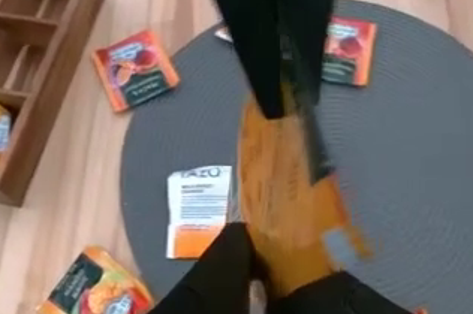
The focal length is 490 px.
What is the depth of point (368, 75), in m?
0.456
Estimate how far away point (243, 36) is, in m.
0.079
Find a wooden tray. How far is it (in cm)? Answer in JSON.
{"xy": [20, 68], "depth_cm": 46.5}
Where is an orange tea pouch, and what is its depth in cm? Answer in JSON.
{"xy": [133, 63], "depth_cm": 46.2}
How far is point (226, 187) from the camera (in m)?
0.399
